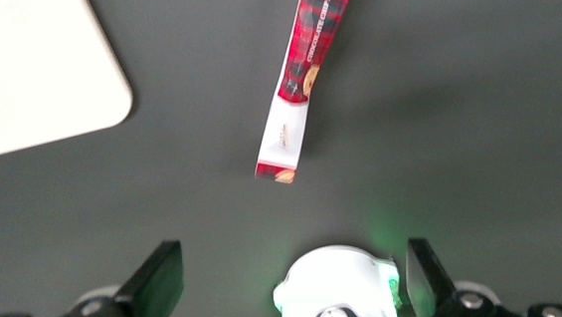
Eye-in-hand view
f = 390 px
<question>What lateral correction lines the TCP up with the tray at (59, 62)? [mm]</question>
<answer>281 mm to the left, approximately.</answer>
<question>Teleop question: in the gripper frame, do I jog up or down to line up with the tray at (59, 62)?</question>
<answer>You'd move up.</answer>
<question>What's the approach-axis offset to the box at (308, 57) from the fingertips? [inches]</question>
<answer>That'd be 8.5 in.</answer>
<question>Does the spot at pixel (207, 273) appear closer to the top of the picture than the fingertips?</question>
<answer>No.</answer>
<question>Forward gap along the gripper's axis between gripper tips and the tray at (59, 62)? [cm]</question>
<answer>28.6 cm from the fingertips.</answer>
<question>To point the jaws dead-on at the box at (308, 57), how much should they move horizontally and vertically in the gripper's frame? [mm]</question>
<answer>It's 3 mm to the right and 74 mm up in the gripper's frame.</answer>
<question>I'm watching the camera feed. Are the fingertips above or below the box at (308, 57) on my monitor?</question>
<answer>In the picture, the fingertips are below the box at (308, 57).</answer>
